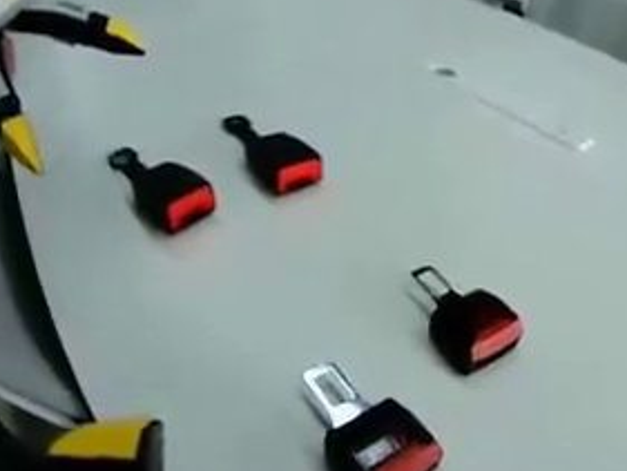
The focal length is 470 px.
Report the depth value at the point at (68, 364). (in meters)

0.281 m

In this picture, how far from the camera is the point at (97, 289)? (in meters)

0.327 m

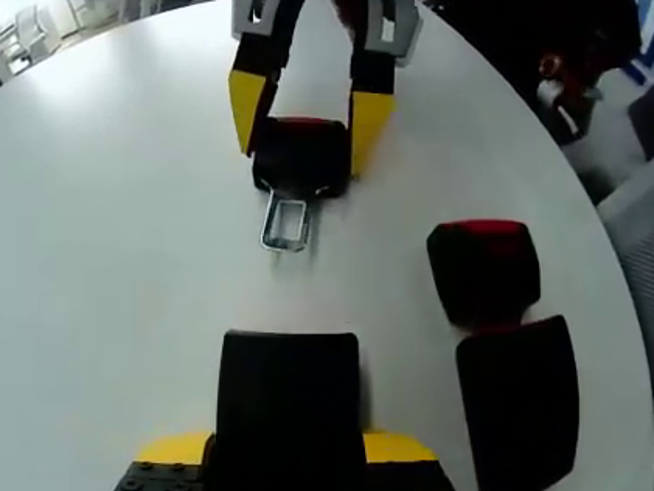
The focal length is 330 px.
Report the depth value at the point at (159, 132). (in meters)

0.216 m

In this picture, how far from the camera is the point at (431, 94)? (in meters)

0.249 m

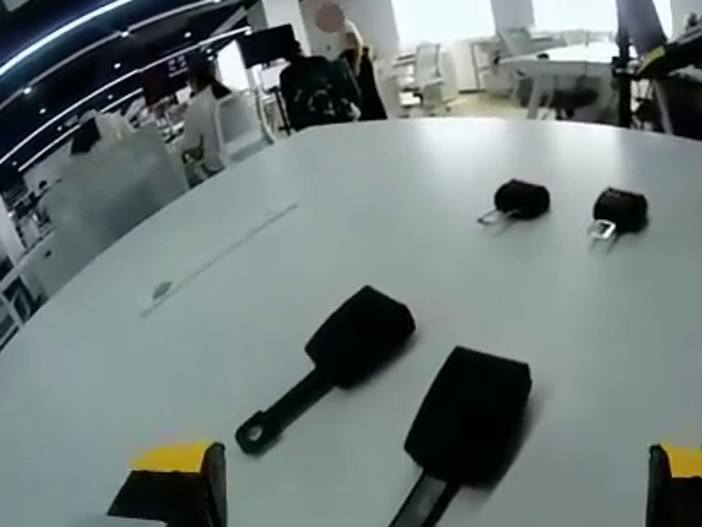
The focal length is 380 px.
Report the depth value at the point at (540, 389). (in meters)

0.195 m

In this picture, how far from the camera is the point at (419, 395)? (in meters)

0.226 m

